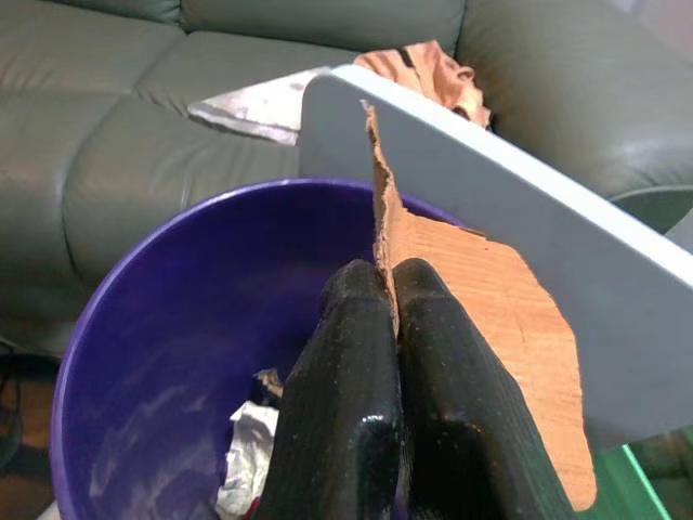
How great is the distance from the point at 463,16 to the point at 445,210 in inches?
26.68

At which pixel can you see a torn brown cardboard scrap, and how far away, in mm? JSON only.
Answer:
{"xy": [476, 304], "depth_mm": 159}

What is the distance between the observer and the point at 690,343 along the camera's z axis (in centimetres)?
25.1

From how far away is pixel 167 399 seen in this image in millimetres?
319

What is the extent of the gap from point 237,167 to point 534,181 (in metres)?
0.363

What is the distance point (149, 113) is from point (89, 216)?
175 millimetres

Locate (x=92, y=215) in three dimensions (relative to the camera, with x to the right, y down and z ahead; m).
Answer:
(-0.283, -0.044, 0.488)

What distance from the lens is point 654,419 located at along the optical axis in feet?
0.943

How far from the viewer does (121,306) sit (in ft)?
0.832

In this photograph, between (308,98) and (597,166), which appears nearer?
(308,98)

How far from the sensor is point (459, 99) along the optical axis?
0.627m

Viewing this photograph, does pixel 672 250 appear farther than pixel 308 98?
No

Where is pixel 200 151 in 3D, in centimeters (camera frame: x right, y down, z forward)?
(-17.9, -12.7, 54.0)

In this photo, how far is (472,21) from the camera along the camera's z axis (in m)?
0.806

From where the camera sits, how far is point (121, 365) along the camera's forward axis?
25.9cm

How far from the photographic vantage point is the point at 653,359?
269mm

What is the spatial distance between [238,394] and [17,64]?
0.574 metres

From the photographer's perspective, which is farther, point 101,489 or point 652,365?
point 652,365
